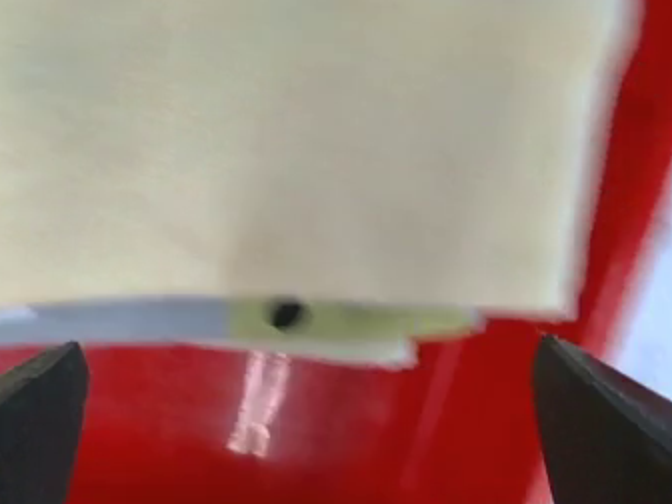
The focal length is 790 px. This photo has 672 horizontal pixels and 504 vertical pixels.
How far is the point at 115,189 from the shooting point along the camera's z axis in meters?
0.216

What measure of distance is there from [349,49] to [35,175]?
93mm

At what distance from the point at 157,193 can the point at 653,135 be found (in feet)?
0.559

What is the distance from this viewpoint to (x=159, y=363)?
31.1 cm

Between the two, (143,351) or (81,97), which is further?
(143,351)

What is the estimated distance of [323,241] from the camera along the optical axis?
23.5cm

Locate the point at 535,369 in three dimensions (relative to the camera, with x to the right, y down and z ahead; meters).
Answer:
(0.038, 0.022, 0.150)

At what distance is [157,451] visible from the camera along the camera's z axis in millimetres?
321

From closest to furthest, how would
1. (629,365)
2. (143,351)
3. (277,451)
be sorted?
(143,351) → (277,451) → (629,365)

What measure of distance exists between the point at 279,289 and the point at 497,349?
0.120 m

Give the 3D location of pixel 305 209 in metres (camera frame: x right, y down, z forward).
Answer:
(-0.009, -0.013, 0.230)

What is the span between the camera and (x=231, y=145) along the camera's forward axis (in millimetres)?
220

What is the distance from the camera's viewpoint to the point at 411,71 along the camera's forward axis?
223 mm

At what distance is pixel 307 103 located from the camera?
0.222m

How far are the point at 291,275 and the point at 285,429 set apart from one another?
12.0cm

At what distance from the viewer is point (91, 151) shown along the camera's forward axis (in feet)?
0.694

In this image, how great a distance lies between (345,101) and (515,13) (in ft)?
0.176

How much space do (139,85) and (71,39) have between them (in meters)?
0.021

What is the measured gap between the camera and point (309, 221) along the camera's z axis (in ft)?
0.760

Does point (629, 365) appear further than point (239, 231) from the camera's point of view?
Yes

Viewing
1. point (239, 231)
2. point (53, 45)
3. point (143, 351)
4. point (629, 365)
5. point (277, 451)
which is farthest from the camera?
point (629, 365)

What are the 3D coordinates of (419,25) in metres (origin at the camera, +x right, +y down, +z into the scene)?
(0.023, -0.063, 0.220)

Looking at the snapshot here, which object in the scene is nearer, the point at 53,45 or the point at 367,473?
the point at 53,45
